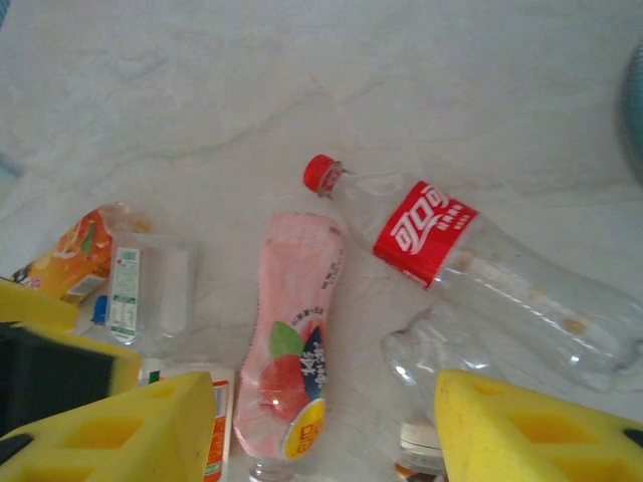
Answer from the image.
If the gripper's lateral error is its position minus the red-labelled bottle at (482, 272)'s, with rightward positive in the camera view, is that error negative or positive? negative
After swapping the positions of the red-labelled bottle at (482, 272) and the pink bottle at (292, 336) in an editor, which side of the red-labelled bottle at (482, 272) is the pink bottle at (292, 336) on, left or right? right
